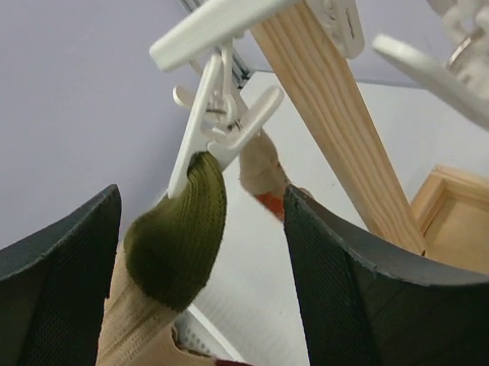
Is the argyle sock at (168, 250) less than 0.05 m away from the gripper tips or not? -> Yes
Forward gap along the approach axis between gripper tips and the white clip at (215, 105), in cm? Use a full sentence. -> Along the gripper's pointing direction, the white clip at (215, 105) lies ahead of the fingertips by 2.5 cm.
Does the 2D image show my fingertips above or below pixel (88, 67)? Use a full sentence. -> In the 2D image, the fingertips are below pixel (88, 67).
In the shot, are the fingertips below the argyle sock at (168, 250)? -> No.
